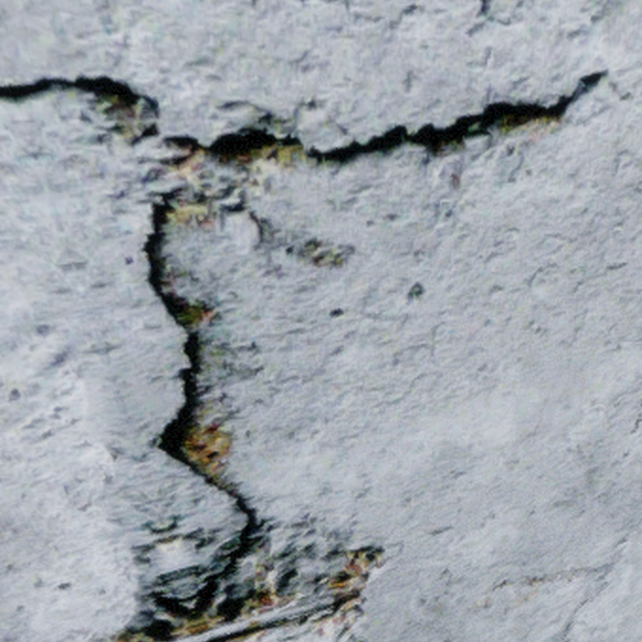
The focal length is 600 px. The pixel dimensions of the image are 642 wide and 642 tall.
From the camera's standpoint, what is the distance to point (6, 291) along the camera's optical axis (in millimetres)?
1227

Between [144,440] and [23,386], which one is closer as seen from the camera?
[23,386]

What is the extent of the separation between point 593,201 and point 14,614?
1.70 meters

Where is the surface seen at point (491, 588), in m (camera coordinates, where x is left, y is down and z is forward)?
(-0.58, 0.91, 1.91)

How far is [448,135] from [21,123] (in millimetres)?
763

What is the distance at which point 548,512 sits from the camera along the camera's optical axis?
71.8 inches

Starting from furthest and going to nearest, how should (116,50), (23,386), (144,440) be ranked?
1. (144,440)
2. (23,386)
3. (116,50)

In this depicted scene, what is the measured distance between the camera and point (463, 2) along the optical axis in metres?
1.18

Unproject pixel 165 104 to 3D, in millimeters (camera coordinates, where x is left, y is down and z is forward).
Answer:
(255, -366, 1154)

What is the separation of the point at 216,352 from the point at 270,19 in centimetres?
65

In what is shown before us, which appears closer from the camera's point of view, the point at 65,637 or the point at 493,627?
the point at 65,637

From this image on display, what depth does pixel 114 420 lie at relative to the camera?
4.51 feet

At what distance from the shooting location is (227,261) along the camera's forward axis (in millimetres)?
1285

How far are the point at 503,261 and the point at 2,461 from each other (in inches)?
46.1

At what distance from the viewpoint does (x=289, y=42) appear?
115 cm

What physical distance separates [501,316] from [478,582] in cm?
98

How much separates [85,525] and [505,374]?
3.55 feet

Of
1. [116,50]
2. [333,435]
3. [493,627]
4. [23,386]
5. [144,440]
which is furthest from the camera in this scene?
[493,627]

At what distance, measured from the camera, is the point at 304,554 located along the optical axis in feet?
5.43

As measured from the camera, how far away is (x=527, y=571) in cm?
192

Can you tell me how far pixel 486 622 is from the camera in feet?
6.51

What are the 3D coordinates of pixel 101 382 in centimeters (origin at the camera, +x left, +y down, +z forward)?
(44, 14, 133)

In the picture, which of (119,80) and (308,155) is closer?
(119,80)
